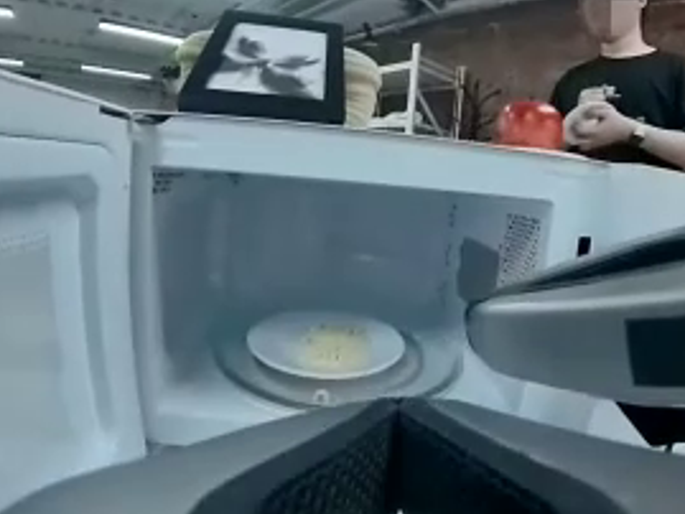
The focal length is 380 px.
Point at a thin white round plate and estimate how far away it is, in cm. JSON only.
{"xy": [309, 344], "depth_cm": 35.4}
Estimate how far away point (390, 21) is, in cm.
346.5
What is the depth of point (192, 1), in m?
3.28
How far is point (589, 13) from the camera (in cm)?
110.4
